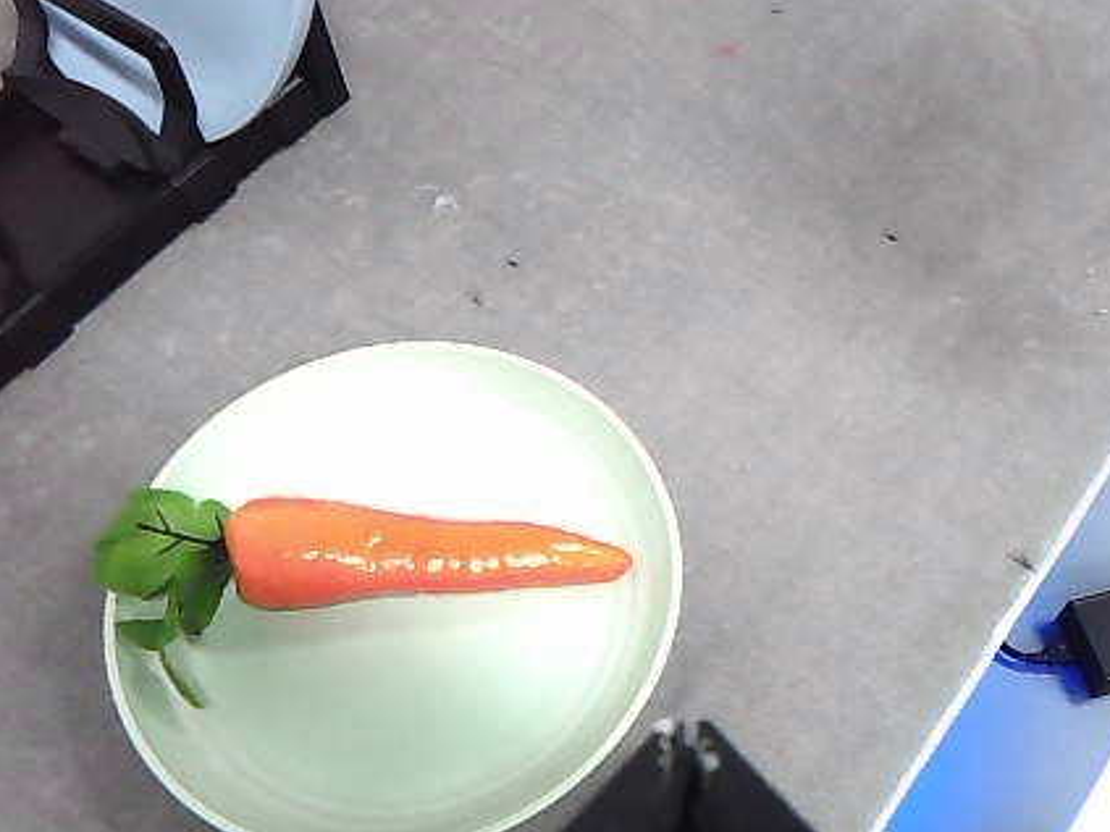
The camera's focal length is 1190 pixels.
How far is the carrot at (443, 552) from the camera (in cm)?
41.2
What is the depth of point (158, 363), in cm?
49.5
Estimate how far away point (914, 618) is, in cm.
44.0
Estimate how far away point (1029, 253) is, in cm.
51.9
